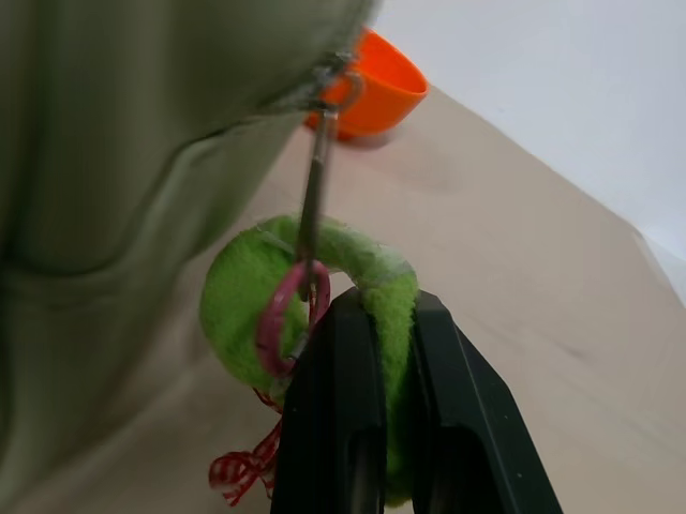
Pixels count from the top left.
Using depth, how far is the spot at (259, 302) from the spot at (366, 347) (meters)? 0.036
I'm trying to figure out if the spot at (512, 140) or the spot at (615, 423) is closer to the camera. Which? spot at (615, 423)
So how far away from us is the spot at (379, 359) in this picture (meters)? 0.068
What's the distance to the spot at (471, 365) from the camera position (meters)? 0.068
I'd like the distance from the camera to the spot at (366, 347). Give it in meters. 0.068
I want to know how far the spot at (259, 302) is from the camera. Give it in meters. 0.096
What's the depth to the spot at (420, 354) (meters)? 0.069
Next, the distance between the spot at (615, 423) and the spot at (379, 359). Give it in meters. 0.230
